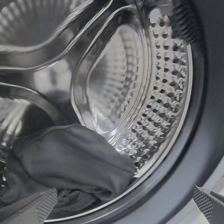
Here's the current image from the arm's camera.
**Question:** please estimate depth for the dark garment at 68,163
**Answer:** 19.8 cm

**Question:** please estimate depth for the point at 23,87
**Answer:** 27.1 cm

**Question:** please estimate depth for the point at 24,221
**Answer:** 6.0 cm

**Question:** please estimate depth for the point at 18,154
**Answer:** 20.1 cm

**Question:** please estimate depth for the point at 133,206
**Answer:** 18.6 cm

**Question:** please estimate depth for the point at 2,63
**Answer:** 24.1 cm

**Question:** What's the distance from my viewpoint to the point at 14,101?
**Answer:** 28.3 cm

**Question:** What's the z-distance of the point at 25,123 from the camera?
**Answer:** 30.7 cm

